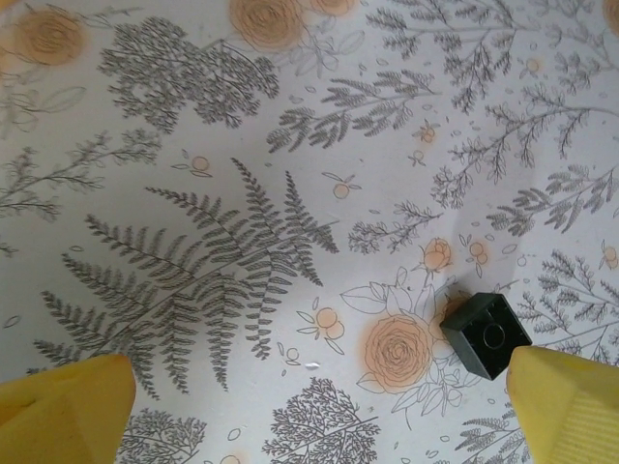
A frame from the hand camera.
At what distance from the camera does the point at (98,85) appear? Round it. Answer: Roughly 0.18 metres.
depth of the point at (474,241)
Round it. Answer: 0.22 metres.
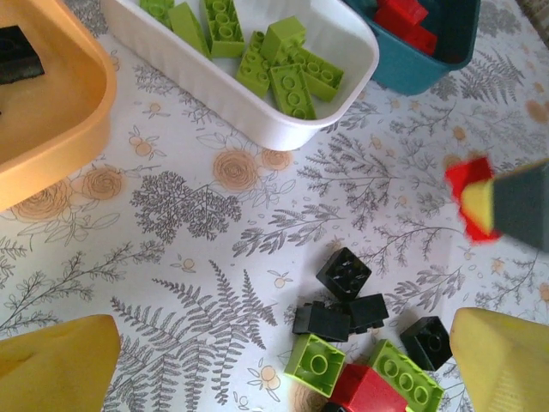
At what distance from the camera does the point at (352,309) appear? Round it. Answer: Roughly 0.25 metres.
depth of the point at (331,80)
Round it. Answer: 0.34 metres.
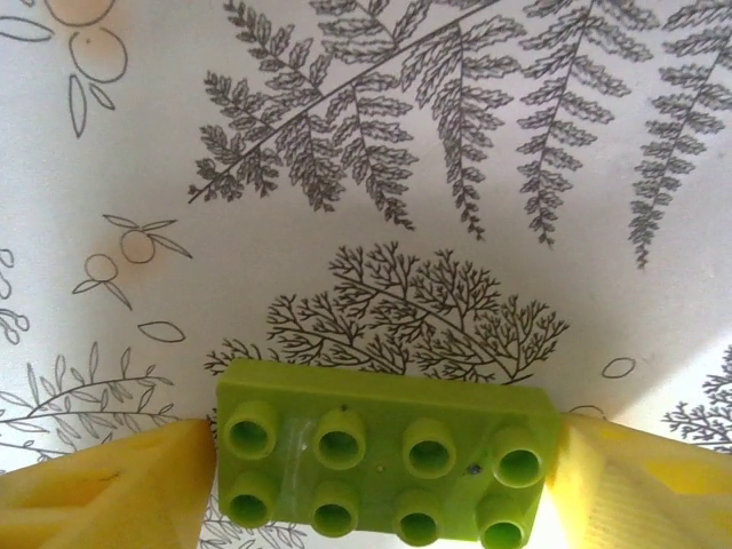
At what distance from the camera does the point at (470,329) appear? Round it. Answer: Roughly 0.09 metres.
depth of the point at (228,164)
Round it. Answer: 0.08 metres.
